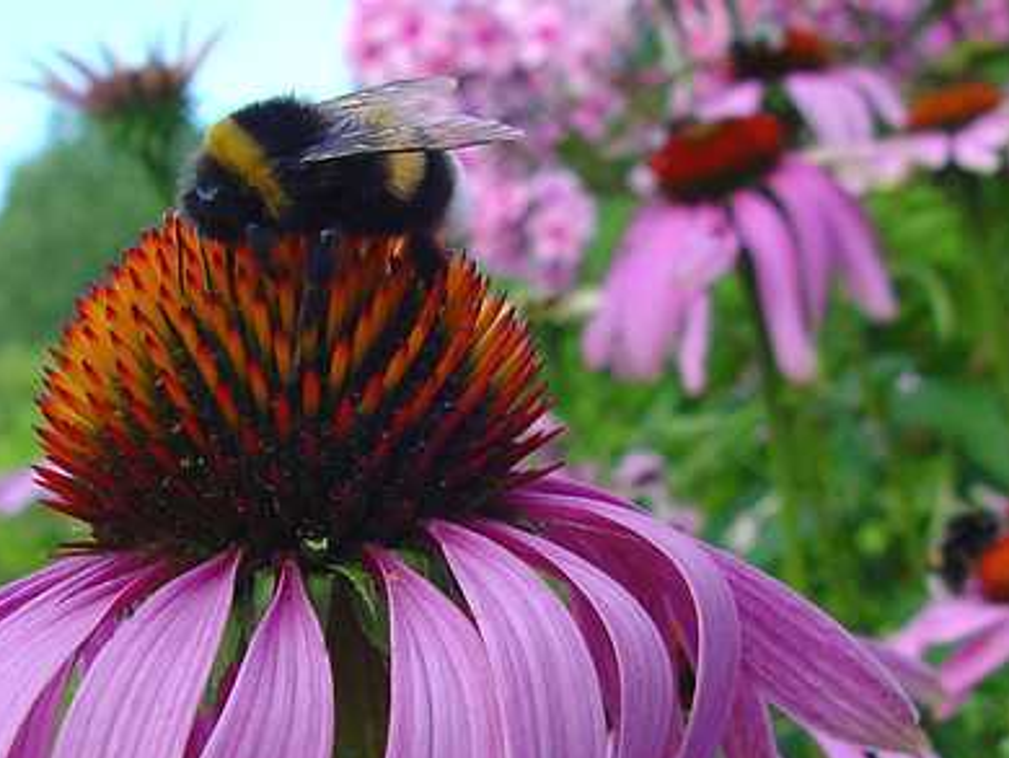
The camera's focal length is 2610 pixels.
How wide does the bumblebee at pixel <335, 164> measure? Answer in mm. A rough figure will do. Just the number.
10
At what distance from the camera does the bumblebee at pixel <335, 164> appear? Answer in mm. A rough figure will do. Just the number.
191
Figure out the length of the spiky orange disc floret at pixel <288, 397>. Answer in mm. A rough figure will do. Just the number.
35
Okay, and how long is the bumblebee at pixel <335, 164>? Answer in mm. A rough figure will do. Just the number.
25
